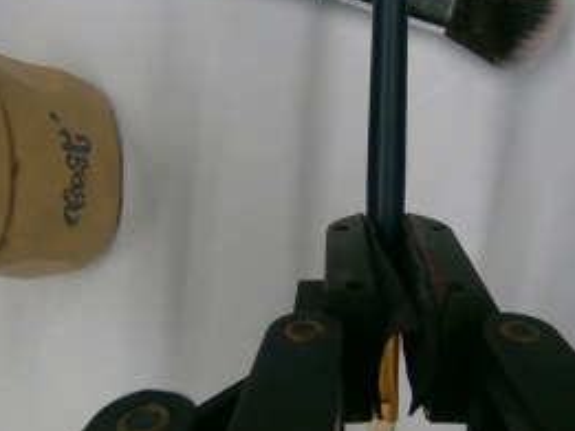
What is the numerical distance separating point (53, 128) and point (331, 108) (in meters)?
0.096

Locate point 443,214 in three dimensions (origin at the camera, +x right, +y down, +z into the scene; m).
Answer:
(0.060, 0.000, 0.177)

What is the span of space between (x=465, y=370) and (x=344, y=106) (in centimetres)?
12.8

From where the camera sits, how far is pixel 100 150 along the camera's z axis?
0.189 metres

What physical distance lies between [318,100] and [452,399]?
5.27 inches

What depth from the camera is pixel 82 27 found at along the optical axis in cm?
20.7

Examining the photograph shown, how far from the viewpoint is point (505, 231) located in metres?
0.171

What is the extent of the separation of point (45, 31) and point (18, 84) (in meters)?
0.063

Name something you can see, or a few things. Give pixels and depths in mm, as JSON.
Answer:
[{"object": "makeup brush", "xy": [485, 14], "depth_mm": 153}]

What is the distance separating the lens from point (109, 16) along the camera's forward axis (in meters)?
0.203

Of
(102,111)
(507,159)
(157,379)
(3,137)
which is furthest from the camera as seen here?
(157,379)

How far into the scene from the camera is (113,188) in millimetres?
199

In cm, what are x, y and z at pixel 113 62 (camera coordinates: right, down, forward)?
(-7.0, -6.2, 20.5)

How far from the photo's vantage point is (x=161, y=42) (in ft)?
0.652

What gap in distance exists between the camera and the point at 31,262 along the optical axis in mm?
174

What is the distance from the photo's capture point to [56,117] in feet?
0.557

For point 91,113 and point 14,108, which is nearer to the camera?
point 14,108

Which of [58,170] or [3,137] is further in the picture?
[58,170]
